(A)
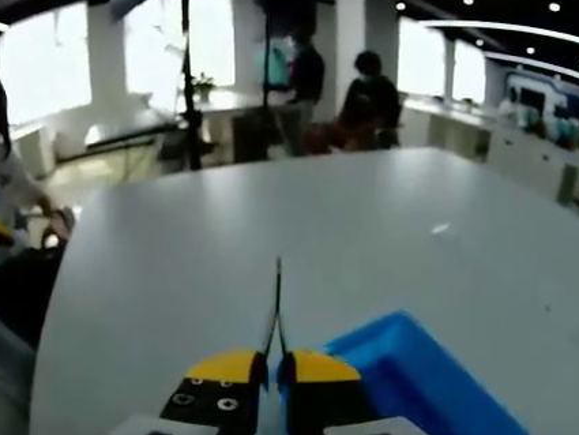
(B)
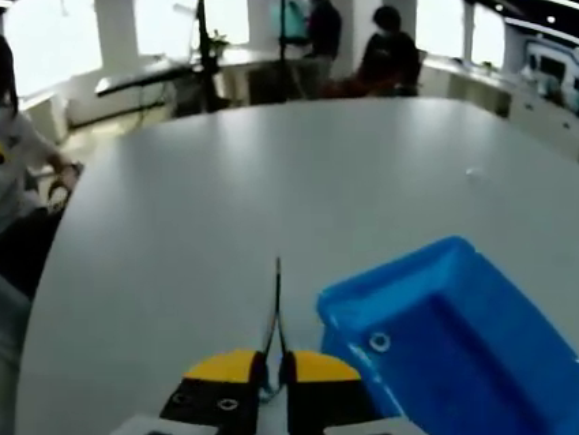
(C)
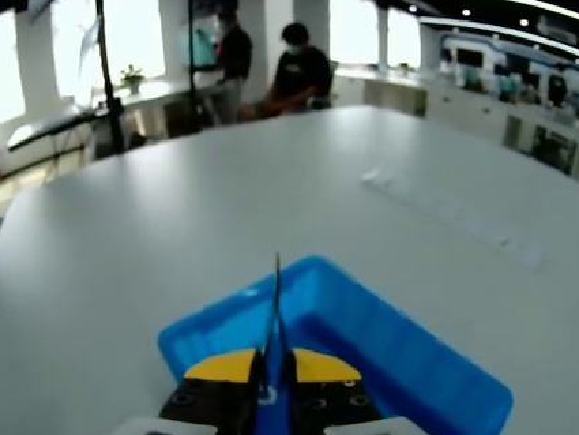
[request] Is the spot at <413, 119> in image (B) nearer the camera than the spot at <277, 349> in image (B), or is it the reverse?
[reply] the spot at <277, 349> in image (B)
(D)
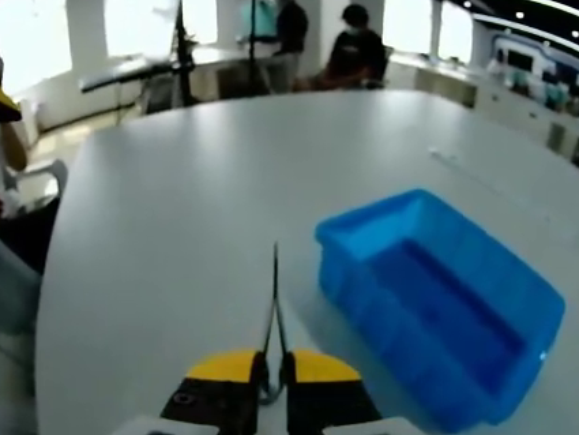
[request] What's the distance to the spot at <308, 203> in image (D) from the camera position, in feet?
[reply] 1.0 feet
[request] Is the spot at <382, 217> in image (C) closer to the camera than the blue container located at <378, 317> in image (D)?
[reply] nope
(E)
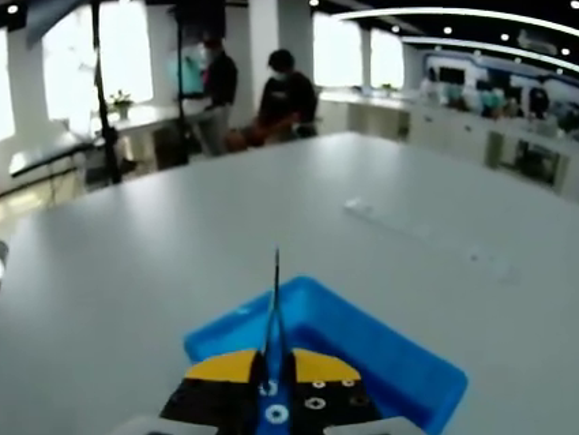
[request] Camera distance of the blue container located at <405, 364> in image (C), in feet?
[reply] 0.5 feet
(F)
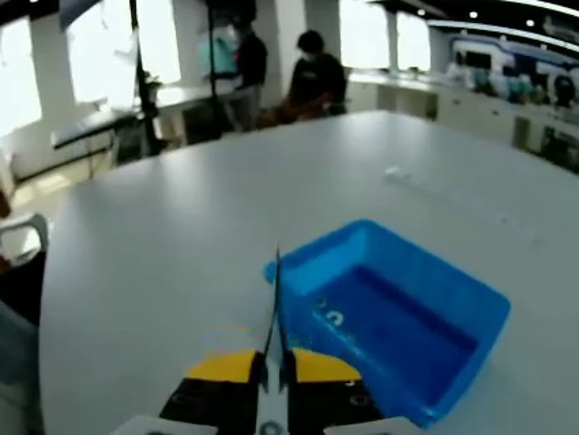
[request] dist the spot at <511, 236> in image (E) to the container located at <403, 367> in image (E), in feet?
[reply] 1.3 feet
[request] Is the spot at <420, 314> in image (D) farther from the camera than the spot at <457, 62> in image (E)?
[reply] nope
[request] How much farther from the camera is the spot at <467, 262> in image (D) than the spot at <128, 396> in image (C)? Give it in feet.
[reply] 0.2 feet
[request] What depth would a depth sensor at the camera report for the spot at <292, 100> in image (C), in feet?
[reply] 6.6 feet
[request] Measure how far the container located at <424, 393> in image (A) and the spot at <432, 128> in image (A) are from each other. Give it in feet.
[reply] 10.2 feet
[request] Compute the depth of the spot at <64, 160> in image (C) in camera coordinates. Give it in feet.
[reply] 9.3 feet
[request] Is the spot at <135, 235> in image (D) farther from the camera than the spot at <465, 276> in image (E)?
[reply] nope
